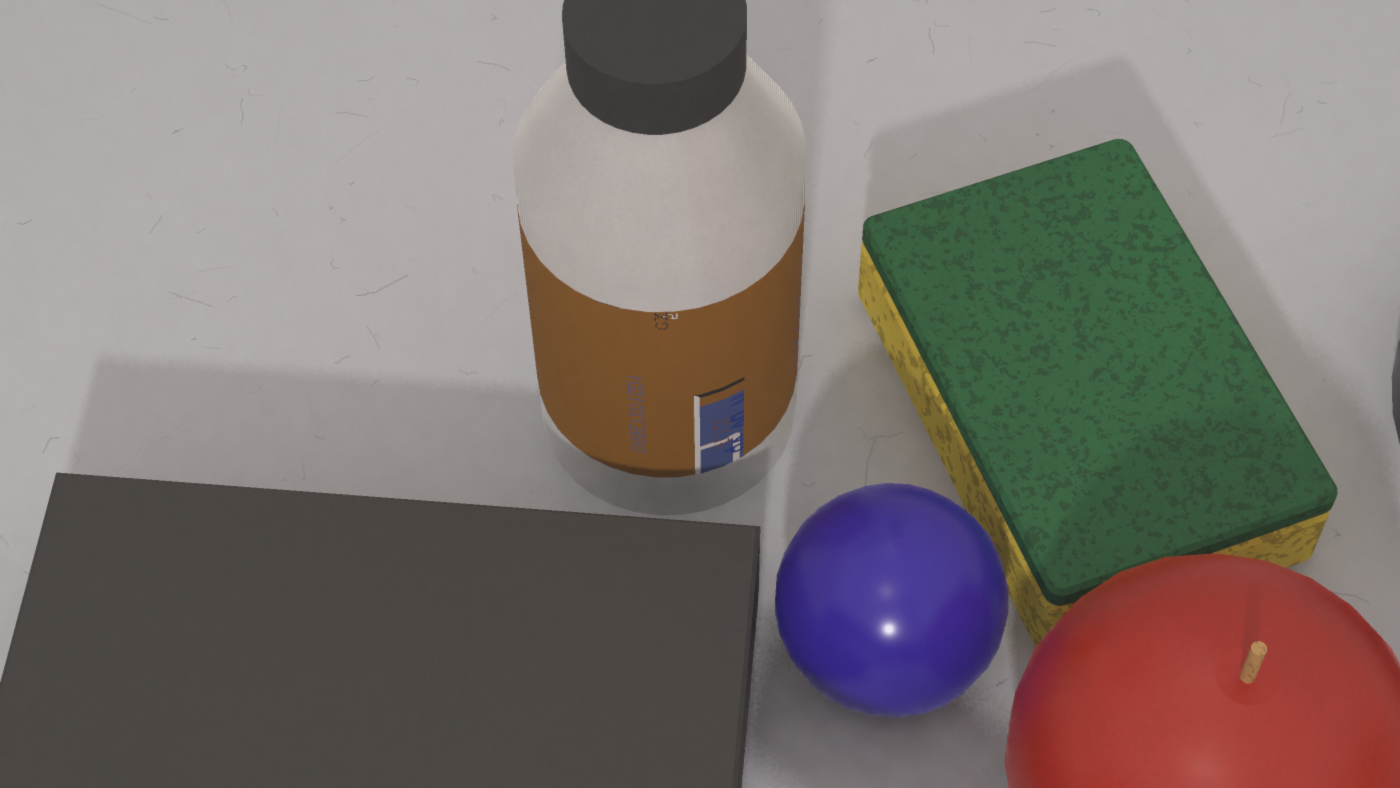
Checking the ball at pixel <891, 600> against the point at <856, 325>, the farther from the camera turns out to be the point at <856, 325>.
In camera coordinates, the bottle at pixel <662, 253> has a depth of 41.7 cm.
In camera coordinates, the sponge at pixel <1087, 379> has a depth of 47.5 cm.
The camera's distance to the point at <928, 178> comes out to 53.3 cm.
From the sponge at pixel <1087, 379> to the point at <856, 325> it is 5.8 cm.
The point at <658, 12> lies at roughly 40.1 cm from the camera.
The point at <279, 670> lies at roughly 43.9 cm from the camera.
